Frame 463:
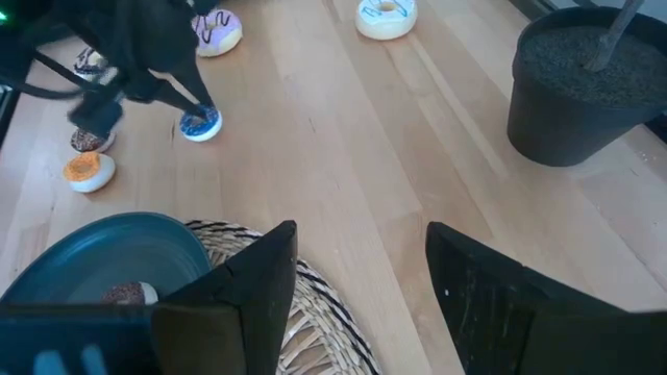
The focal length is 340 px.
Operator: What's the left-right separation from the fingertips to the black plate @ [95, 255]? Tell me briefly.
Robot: 23.2 cm left.
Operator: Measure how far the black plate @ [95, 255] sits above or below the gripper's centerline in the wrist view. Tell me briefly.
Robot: A correction of 11.3 cm down.
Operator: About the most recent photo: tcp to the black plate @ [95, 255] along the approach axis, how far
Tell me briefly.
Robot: About 17.3 cm.
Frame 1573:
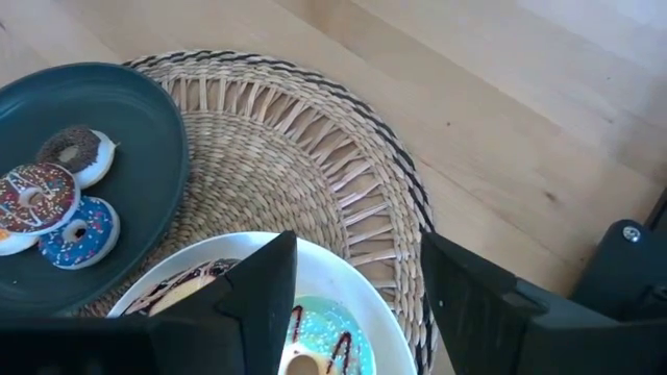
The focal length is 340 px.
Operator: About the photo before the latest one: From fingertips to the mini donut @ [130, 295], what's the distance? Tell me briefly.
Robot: 25.1 cm in a straight line.
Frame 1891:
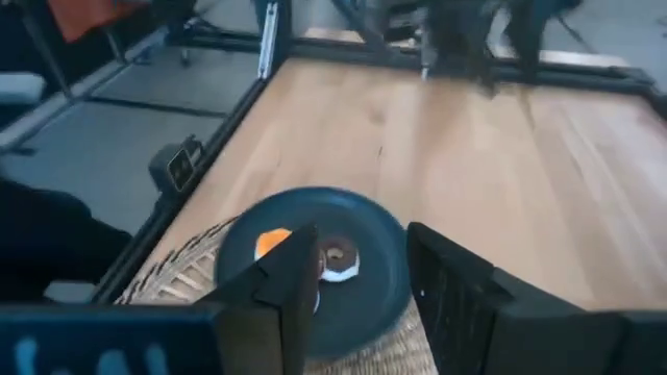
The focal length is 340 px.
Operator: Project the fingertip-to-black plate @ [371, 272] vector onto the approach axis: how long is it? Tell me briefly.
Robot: 19.6 cm ahead.
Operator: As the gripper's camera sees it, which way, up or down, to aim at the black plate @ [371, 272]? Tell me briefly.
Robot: Needs to go down.
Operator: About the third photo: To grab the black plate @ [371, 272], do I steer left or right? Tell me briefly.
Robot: Going by the photo, right.
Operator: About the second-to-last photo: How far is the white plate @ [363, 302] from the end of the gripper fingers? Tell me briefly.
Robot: Looks like 10.6 cm.
